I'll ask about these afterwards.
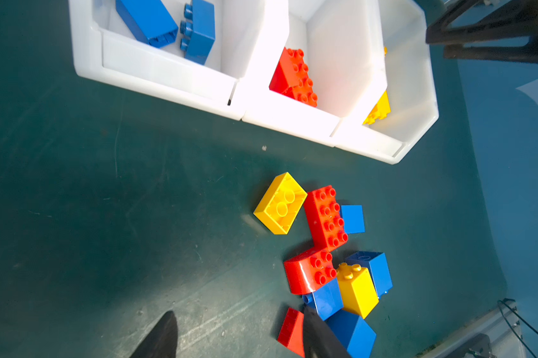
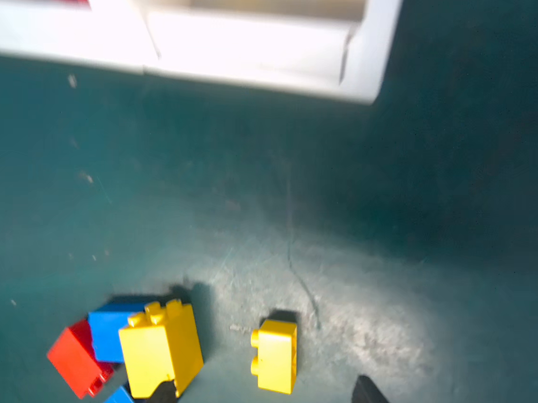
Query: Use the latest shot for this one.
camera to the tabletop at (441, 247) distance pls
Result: It's about 0.160 m away.
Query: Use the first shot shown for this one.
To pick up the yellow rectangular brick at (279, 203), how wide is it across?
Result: Best guess: 0.037 m.
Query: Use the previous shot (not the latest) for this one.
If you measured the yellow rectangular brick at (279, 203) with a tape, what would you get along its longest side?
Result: My estimate is 0.052 m.
